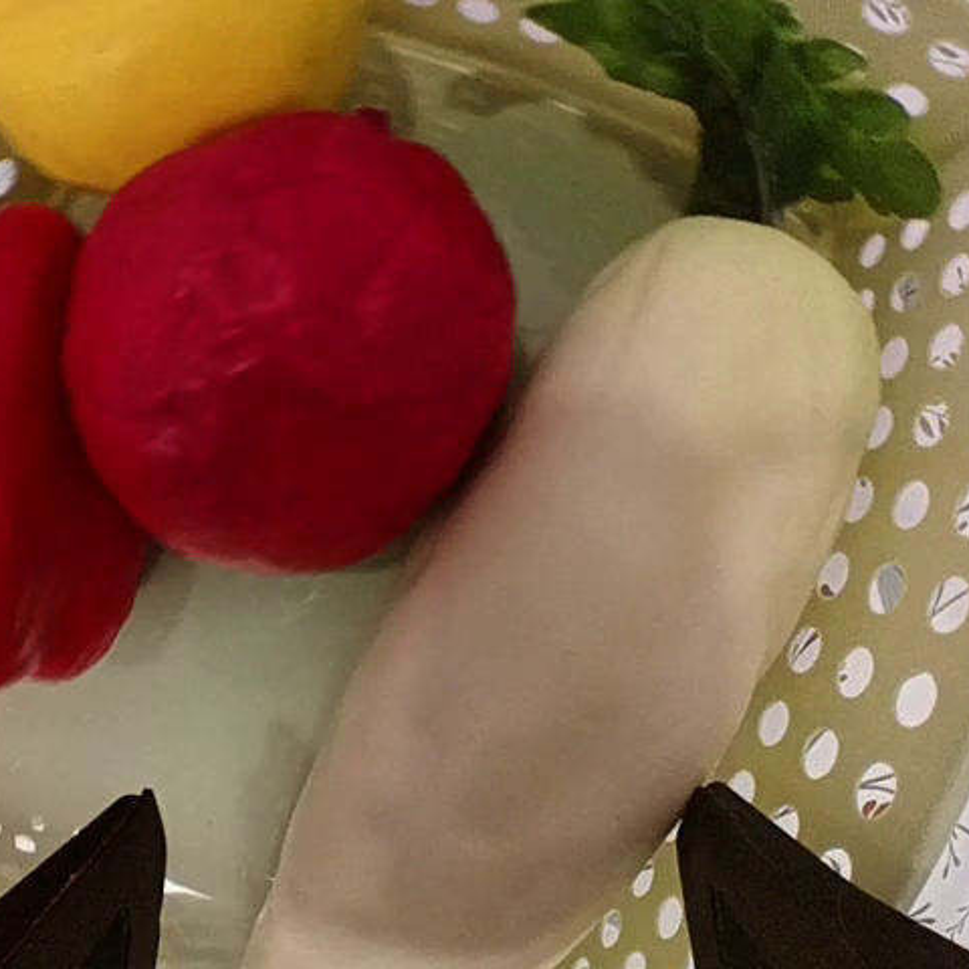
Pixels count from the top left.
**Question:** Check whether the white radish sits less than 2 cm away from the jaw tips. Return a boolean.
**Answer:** False

